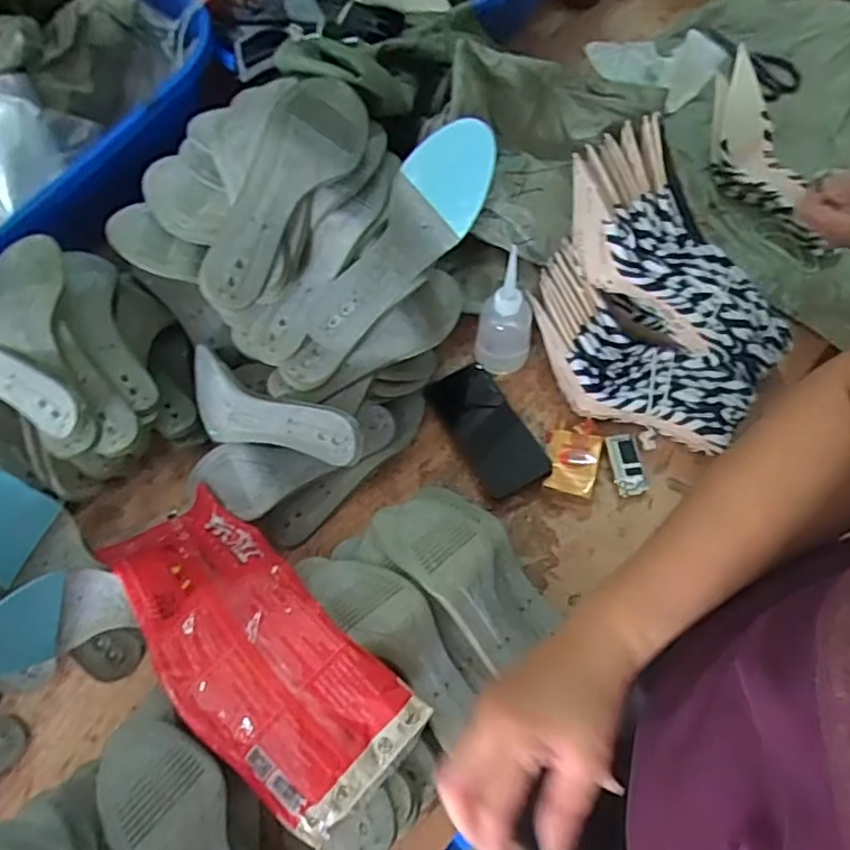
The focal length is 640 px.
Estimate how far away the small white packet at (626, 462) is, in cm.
70.6
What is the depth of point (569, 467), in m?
0.70
